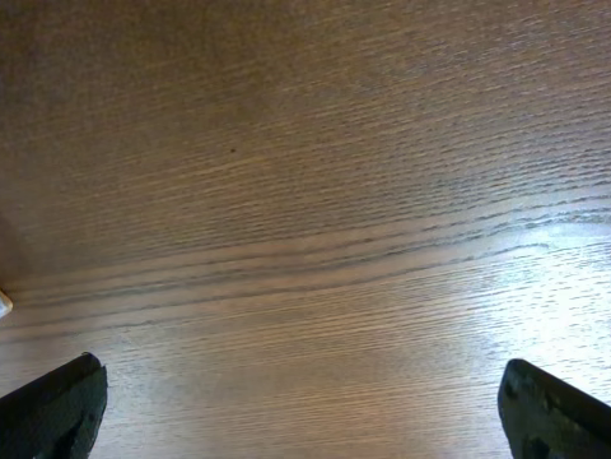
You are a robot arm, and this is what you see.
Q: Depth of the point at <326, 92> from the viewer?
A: 16.9 centimeters
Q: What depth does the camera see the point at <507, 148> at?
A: 17.2 centimeters
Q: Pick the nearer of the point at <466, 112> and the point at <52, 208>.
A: the point at <466, 112>
